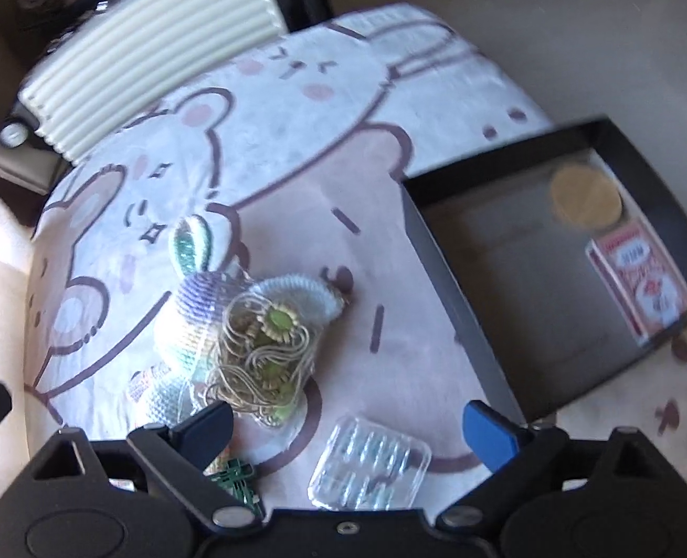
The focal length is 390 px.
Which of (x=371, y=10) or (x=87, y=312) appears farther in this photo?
(x=371, y=10)

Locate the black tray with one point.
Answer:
(453, 307)

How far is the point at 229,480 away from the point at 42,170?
62.7 centimetres

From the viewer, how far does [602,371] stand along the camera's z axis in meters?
0.234

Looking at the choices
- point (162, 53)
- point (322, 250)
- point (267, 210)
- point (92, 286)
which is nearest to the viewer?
point (322, 250)

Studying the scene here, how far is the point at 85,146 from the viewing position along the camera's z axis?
515 millimetres

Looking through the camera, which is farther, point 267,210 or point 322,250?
point 267,210

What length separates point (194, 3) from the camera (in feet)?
1.326

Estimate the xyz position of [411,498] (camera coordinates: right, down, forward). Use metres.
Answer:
(0.047, 0.150, 0.235)

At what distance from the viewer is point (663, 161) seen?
1.508ft

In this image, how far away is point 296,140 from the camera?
15.61 inches

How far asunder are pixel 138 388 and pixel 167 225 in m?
0.182

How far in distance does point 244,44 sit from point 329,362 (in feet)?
1.557

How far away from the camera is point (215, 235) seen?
372 mm

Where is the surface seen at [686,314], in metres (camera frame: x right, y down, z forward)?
(0.265, 0.021, 0.215)

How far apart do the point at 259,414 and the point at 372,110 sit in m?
0.317

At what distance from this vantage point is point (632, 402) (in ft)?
0.719

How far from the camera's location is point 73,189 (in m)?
0.502

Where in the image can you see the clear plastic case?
(369, 472)
